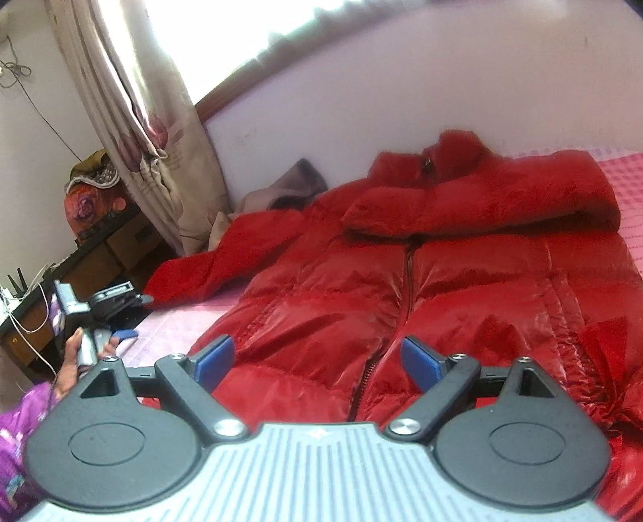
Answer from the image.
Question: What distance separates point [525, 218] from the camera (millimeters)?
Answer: approx. 244 mm

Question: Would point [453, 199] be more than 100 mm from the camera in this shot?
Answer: yes

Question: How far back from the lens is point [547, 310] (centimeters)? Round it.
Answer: approx. 17 cm

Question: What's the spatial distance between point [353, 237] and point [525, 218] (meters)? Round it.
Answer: approx. 0.20 m

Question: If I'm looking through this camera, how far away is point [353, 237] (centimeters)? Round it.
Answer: approx. 36 cm

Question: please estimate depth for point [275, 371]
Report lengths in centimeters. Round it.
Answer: approx. 22 cm

